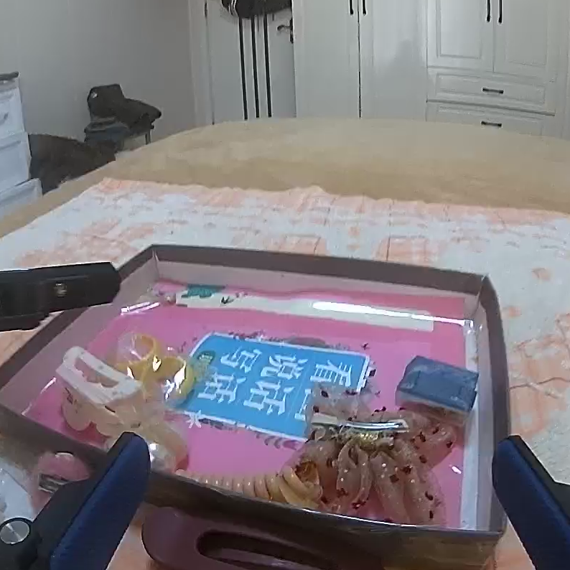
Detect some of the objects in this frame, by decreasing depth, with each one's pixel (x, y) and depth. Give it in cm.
- small blue packet: [426, 381], 23.7 cm
- white claw clip: [100, 395], 23.2 cm

